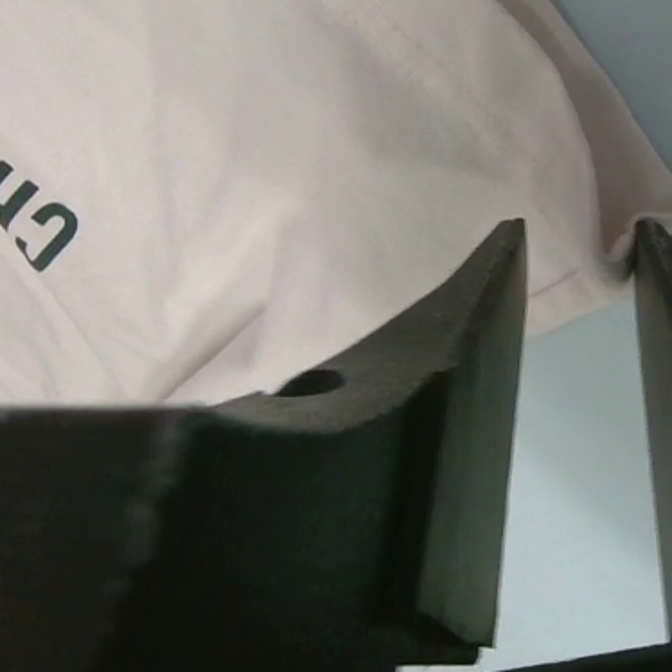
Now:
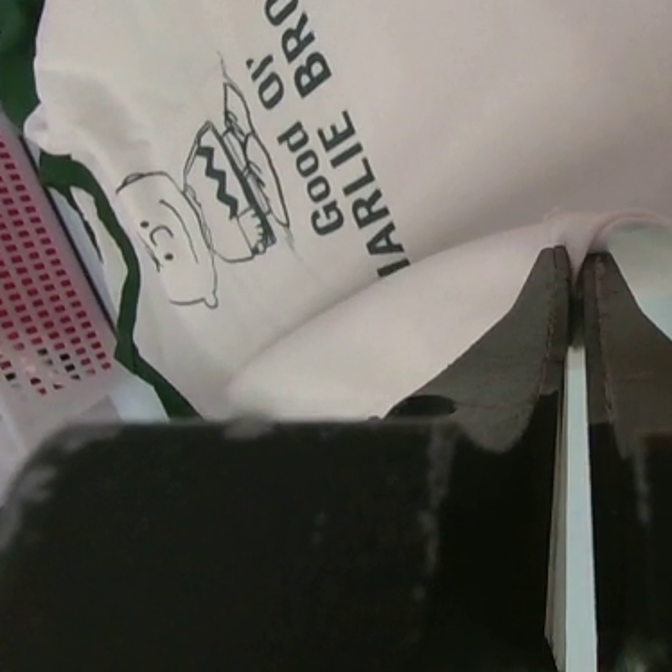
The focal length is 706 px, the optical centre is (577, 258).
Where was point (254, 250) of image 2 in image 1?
out of view
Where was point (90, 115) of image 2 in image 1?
out of view
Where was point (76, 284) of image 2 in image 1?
out of view
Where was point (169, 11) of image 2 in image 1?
out of view
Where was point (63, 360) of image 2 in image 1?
out of view
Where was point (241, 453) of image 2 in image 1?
on the gripper
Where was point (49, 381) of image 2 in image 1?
out of view
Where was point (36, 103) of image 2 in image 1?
out of view
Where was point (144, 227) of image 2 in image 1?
out of view
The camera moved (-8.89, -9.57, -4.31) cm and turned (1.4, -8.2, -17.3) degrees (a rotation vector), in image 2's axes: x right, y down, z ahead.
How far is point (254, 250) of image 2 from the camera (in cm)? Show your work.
Same point in image 1: out of view, so can't triangulate
Estimated depth ≈ 40.0 cm
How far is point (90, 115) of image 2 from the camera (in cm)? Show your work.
Same point in image 1: out of view, so can't triangulate
Estimated depth ≈ 46.1 cm
